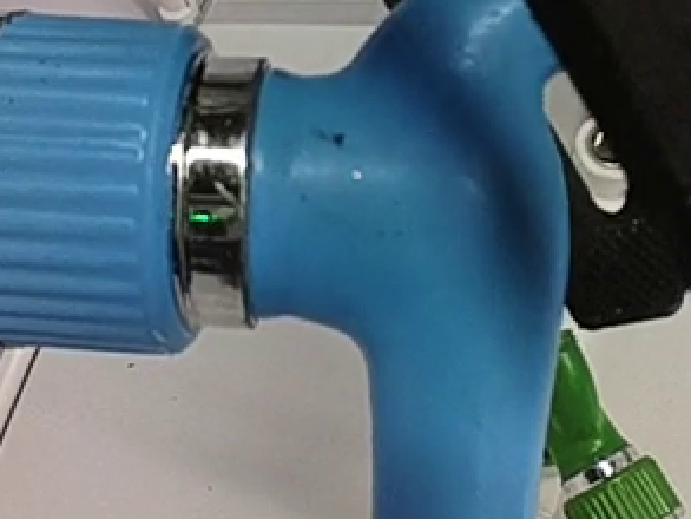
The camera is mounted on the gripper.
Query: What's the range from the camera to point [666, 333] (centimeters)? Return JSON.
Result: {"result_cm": 38.5}
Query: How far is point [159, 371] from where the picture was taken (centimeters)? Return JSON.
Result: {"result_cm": 52.8}
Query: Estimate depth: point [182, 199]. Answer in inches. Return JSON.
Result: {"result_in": 2.7}
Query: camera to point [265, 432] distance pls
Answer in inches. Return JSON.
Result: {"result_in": 18.5}
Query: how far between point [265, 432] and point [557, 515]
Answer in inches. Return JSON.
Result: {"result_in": 7.1}
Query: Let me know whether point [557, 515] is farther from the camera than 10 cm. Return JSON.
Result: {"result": true}
